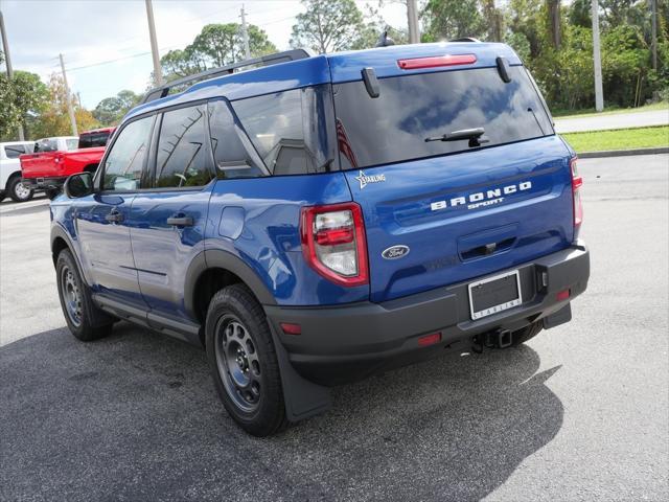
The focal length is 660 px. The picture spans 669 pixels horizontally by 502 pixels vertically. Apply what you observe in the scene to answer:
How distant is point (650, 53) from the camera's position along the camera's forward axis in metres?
43.5

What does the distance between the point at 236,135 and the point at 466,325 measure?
156cm

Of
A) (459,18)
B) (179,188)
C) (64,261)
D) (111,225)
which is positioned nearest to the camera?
(179,188)

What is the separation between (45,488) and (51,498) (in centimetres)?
12

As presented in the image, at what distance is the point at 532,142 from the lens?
3598 mm

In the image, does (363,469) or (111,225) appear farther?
(111,225)

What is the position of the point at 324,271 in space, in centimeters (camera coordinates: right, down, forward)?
(-4, 9, 296)

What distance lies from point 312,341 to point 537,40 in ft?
181

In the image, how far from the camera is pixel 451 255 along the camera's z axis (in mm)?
3170

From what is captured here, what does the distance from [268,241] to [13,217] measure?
16915 millimetres

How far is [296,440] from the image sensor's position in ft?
11.6

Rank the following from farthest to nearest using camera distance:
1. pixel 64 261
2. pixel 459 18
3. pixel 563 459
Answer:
pixel 459 18, pixel 64 261, pixel 563 459

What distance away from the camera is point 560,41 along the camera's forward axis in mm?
47969

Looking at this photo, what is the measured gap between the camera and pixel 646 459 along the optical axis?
119 inches

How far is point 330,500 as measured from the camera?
2.92 m

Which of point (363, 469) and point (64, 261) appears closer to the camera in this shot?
point (363, 469)

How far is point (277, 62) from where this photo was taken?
12.3 feet

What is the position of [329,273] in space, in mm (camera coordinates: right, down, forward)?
(-21, 101, 2963)

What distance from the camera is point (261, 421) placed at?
137 inches

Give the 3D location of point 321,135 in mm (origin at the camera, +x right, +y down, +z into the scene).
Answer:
(-60, -530, 3035)

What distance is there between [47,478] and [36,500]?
21cm

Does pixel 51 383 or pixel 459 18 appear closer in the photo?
pixel 51 383

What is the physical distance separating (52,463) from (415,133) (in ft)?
8.41
